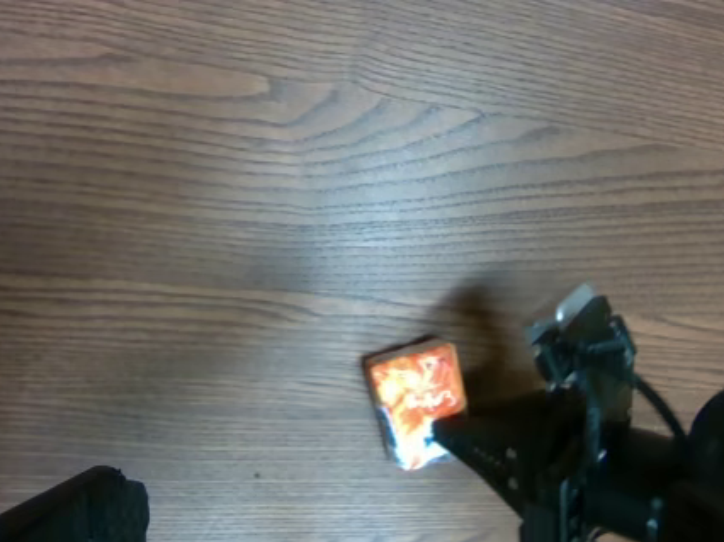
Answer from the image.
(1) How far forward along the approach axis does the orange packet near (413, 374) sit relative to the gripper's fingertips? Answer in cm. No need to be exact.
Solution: Roughly 21 cm.
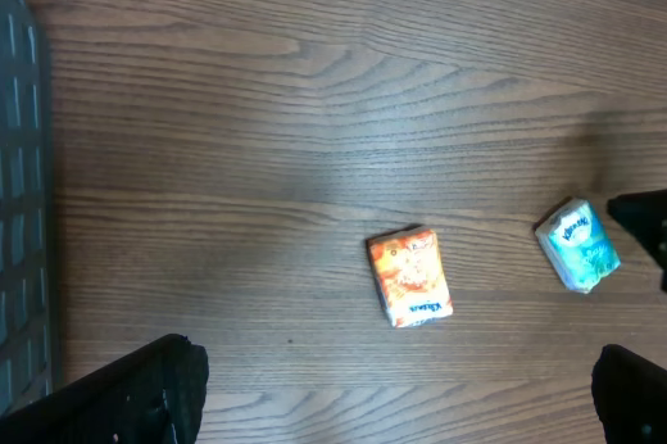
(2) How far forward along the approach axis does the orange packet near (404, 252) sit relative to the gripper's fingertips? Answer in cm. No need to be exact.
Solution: Roughly 21 cm.
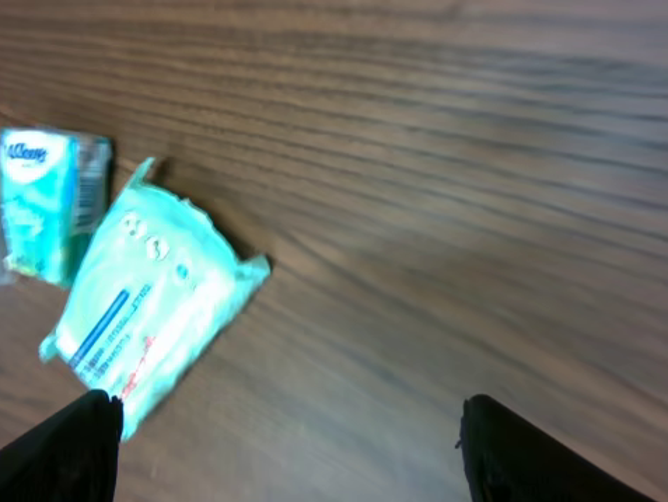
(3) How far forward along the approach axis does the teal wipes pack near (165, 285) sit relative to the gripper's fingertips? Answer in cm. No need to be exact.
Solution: Roughly 11 cm.
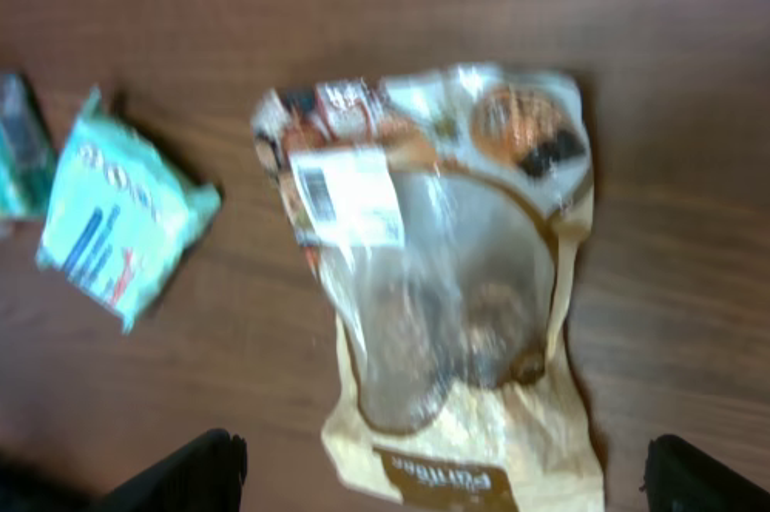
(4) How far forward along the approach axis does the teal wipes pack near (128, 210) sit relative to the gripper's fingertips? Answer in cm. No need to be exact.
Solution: Roughly 17 cm.
